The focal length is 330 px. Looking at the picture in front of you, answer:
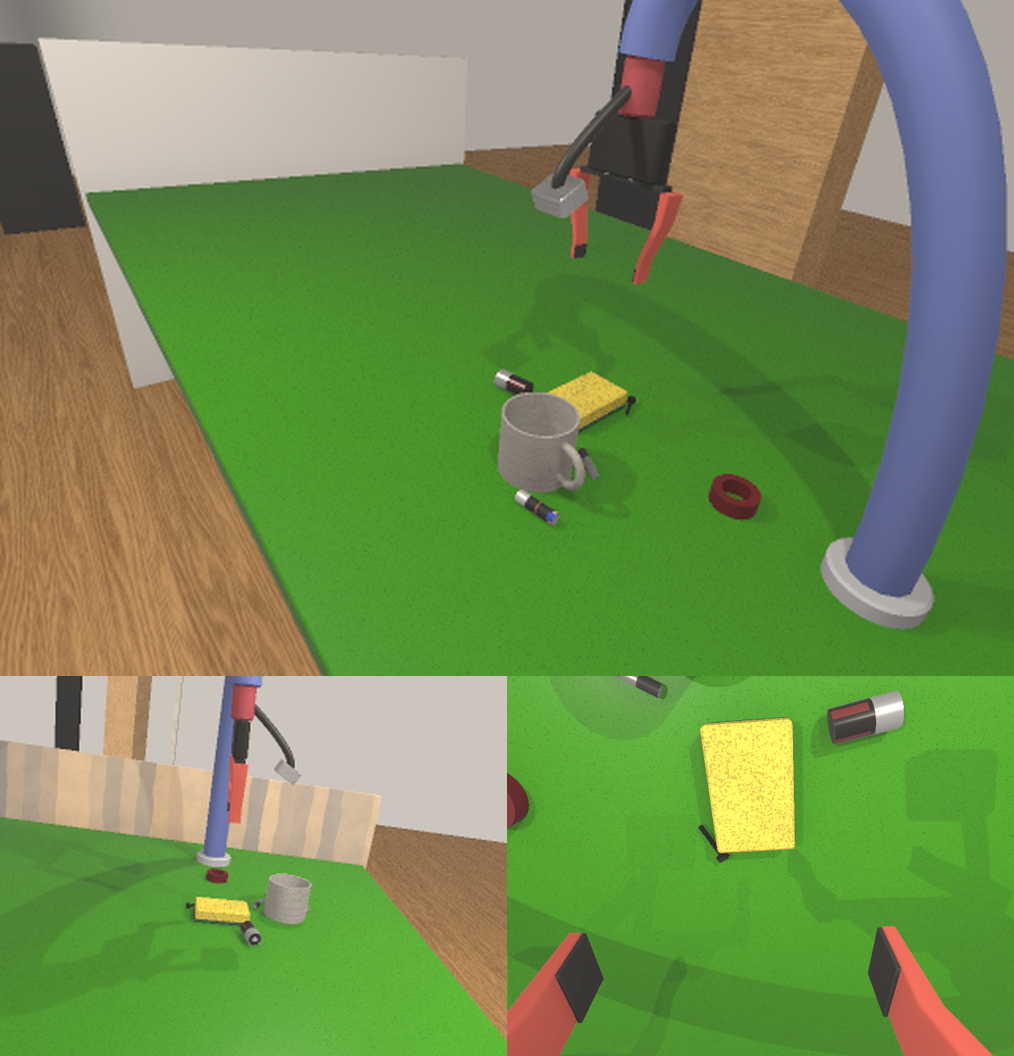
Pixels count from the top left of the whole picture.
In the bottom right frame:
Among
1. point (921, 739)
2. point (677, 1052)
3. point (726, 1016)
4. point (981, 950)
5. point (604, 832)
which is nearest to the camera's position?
point (921, 739)

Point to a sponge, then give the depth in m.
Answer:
(750, 783), 0.261 m

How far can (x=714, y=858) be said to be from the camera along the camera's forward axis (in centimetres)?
32.2

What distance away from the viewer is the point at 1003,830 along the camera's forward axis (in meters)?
0.307

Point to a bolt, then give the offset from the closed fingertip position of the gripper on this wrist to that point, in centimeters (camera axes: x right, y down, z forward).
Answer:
(712, 842), offset (-3.5, -5.0, 19.5)

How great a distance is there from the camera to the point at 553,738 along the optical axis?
270 mm

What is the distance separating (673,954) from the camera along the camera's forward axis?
38.1 centimetres

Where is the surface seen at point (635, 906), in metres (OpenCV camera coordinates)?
(-0.131, 0.042, 0.348)

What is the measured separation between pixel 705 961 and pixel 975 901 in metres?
0.299

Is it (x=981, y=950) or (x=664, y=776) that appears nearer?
(x=664, y=776)

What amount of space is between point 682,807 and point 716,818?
0.140 ft

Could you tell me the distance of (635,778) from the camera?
285 mm

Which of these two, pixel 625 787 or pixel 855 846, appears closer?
pixel 625 787

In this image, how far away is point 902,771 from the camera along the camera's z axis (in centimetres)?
28.2

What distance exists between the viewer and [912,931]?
36.4cm

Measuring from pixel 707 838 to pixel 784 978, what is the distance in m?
0.202

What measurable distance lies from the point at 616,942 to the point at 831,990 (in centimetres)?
25.9

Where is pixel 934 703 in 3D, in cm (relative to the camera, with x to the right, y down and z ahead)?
(13.4, -12.6, 25.7)

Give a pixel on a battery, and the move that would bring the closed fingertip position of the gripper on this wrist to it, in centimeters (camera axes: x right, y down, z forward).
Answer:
[865, 717], offset (8.4, -13.5, 12.8)

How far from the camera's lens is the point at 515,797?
0.280 meters
